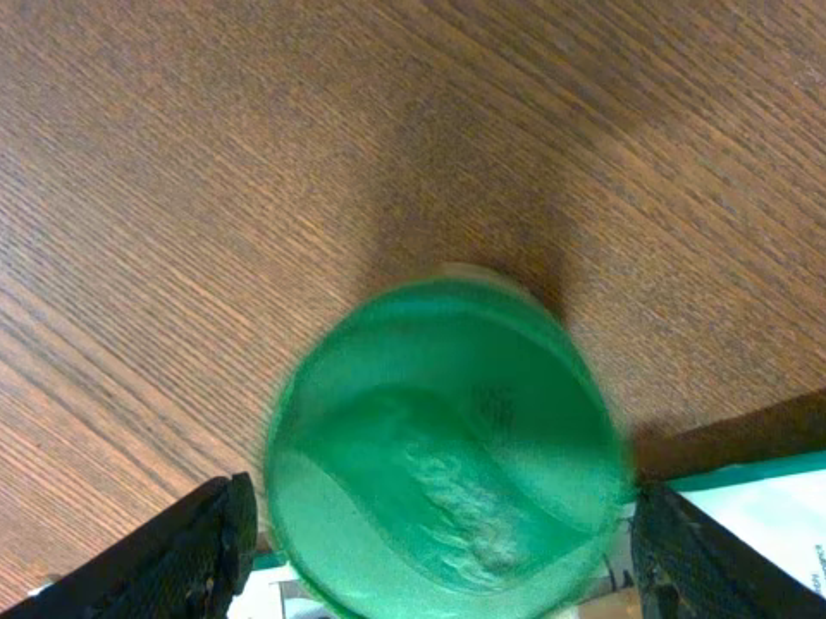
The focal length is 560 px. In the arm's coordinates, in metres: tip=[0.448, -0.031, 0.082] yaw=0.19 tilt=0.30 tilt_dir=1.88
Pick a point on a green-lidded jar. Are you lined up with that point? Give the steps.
Green-lidded jar: pixel (443, 454)
Going straight down, the gripper lands at: (428, 507)
Offset right in the image ≈ 0.003 m
Offset up in the image ≈ 0.009 m
Image right, in the arm's axes = (cos(yaw), sin(yaw)) = (cos(0.19), sin(0.19)) = (0.982, 0.189)
Image up, in the arm's axes = (-sin(yaw), cos(yaw)) = (-0.189, 0.982)
Move = offset right × image right + offset up × image up = 0.003 × (0.982, 0.189) + 0.009 × (-0.189, 0.982) = (0.001, 0.009) m
New position = tip + move = (0.448, -0.031) + (0.001, 0.009) = (0.449, -0.022) m
Distance to move = √(0.001² + 0.009²) = 0.009 m
Lined up (within 0.02 m)? 0.009 < 0.02, so yes
